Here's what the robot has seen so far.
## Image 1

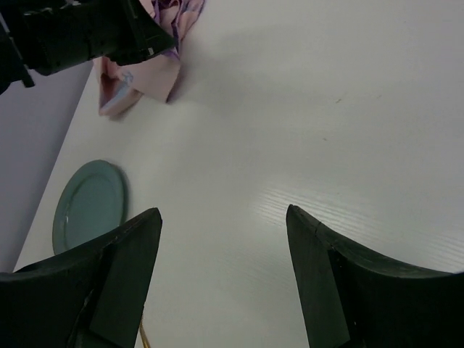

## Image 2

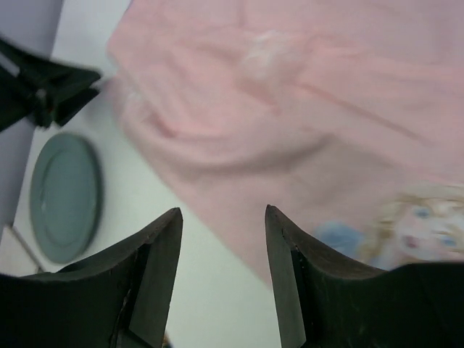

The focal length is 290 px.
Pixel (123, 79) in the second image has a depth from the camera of 0.419 m.
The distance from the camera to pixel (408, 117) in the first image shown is 0.295 m.
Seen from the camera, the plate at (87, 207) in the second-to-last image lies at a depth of 0.561 m.
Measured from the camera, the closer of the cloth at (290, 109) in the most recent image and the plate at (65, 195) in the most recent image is the cloth.
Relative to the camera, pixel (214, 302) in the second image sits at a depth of 0.303 m.
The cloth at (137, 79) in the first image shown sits 0.536 m from the camera.
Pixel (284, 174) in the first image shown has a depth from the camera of 0.355 m.
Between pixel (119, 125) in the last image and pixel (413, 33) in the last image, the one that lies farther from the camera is pixel (119, 125) in the last image.
